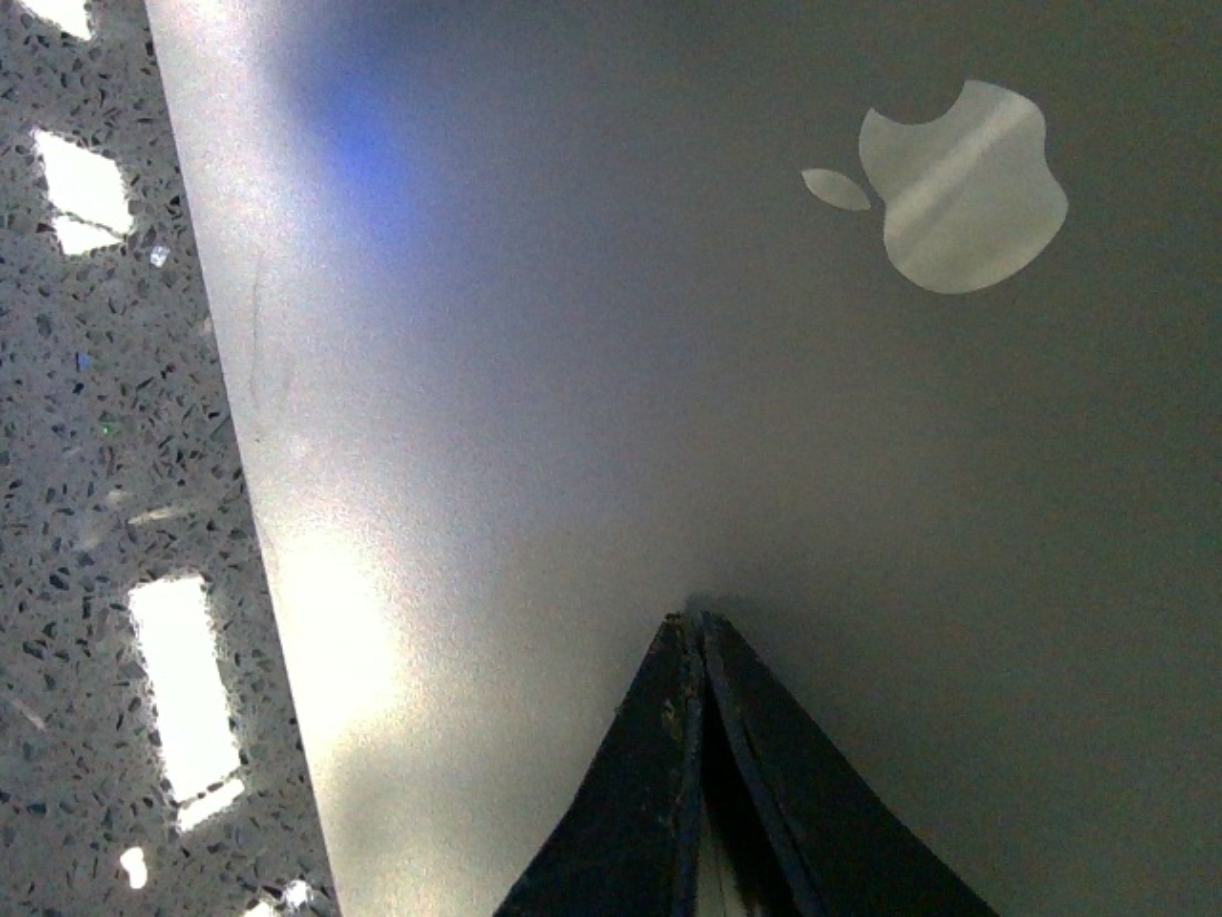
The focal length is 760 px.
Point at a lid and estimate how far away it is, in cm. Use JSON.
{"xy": [575, 383], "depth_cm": 10.6}
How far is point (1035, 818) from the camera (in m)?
0.10
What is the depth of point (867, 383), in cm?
10.6
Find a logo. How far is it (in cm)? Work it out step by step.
Pixel: (955, 182)
Endpoints: (945, 113), (993, 282)
Size in the image = sqrt((993 - 945)**2 + (282 - 113)**2) = 176 px
Actual size ~ 2.6 cm
Depth = focal length * actual size / size in the image = 760 * 2.6 / 176 = 11.2 cm
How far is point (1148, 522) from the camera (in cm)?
10.3
